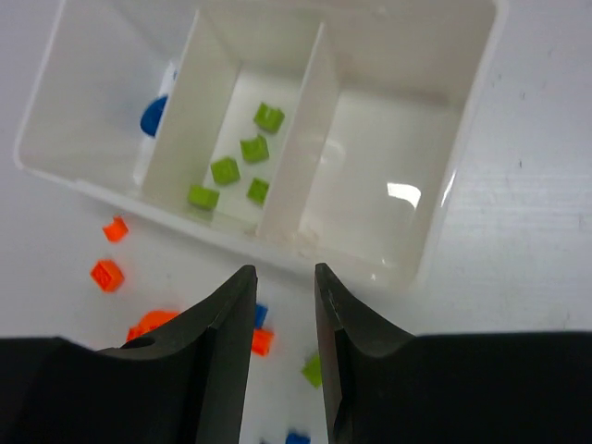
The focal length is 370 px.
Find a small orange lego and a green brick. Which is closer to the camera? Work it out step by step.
Small orange lego: pixel (105, 273), depth ≈ 30.2 cm
Green brick: pixel (225, 170), depth ≈ 26.8 cm
Comparison: 26.8 < 30.2
Answer: green brick
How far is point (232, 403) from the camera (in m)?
0.096
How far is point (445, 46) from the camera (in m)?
0.189
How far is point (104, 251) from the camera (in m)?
0.320
